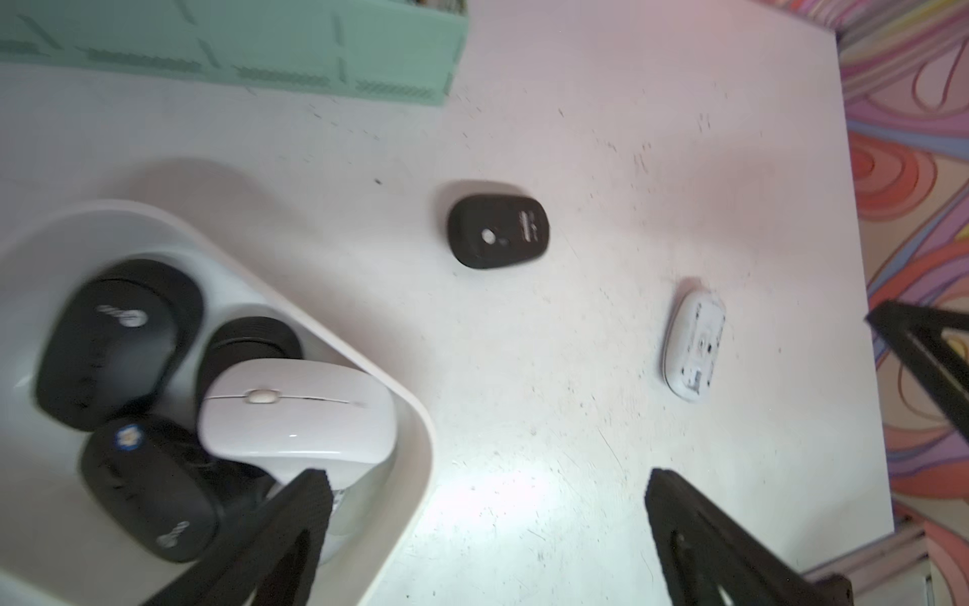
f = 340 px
Q1. Hey, is the hand aimed at the white mouse @ x=287, y=415 to within about 5 cm? Answer in JSON.
A1. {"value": false}

Q2. Side of the white storage box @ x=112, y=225 with respect to the end effector: left or right? Answer in JSON.
A2. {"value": "left"}

Q3. Please say distance from gripper finger tip until the small label @ x=129, y=436. I need it in centimetres. No need to be exact. Answer in JSON.
A3. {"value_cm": 22}

